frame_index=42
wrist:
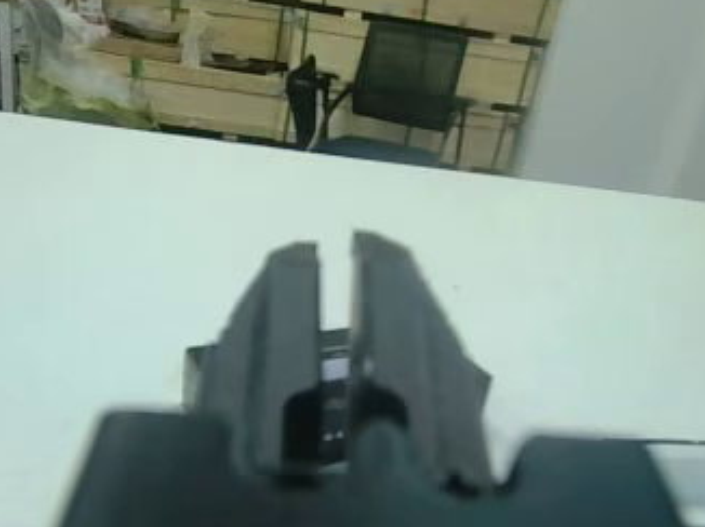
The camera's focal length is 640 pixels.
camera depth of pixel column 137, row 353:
0.27 m
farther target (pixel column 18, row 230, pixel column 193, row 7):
pixel column 193, row 7
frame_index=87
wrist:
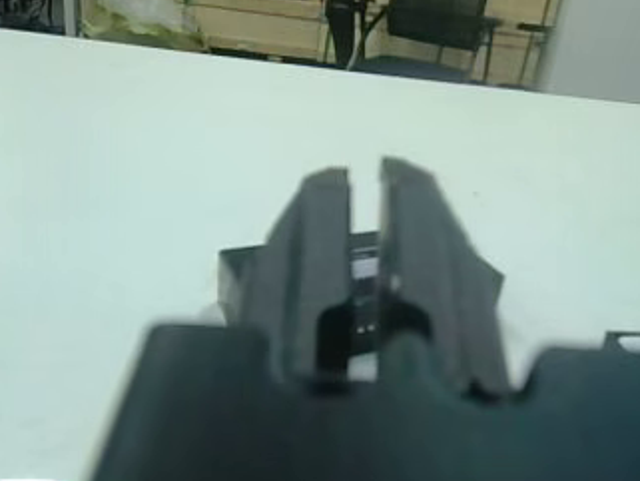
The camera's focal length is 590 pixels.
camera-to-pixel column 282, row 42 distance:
2.54 m
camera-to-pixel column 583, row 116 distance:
0.61 m
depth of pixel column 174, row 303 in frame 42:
0.32 m
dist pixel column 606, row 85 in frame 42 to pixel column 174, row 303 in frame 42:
2.64 m
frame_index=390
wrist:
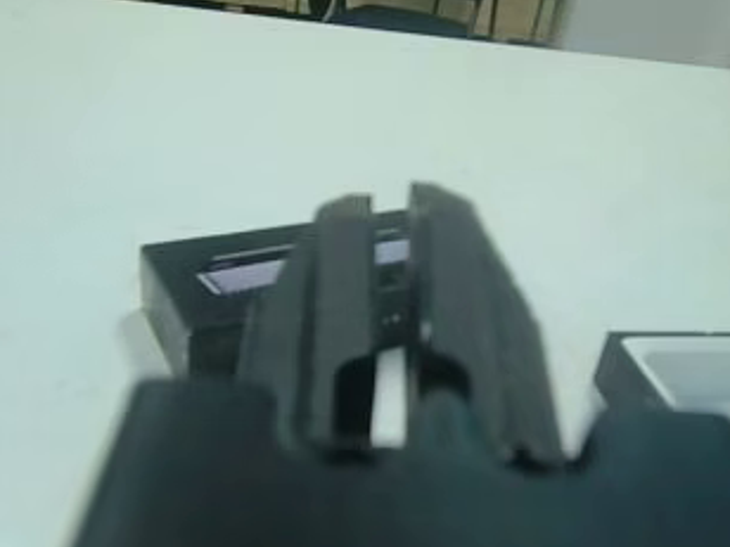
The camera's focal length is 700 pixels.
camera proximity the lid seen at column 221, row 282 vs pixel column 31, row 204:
the lid seen at column 221, row 282
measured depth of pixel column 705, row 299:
0.30 m
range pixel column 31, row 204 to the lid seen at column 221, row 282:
0.12 m
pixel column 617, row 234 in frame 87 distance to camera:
0.35 m
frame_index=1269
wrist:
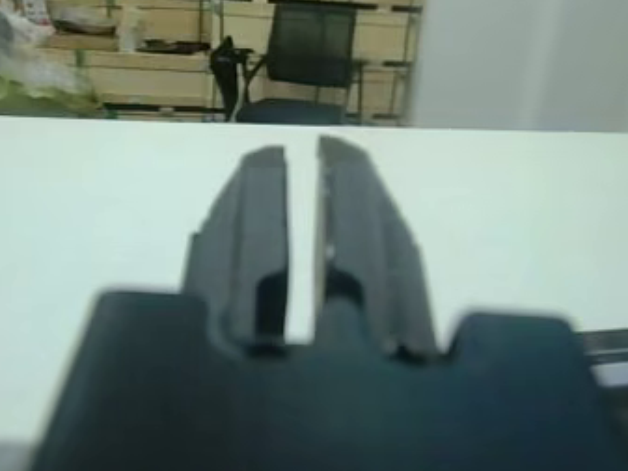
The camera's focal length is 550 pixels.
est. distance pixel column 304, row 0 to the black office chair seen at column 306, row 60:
0.26 m
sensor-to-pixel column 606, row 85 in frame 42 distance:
2.61 m
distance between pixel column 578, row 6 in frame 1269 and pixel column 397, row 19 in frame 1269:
0.85 m
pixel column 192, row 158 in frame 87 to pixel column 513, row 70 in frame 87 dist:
2.62 m
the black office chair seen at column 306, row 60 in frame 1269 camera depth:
2.40 m
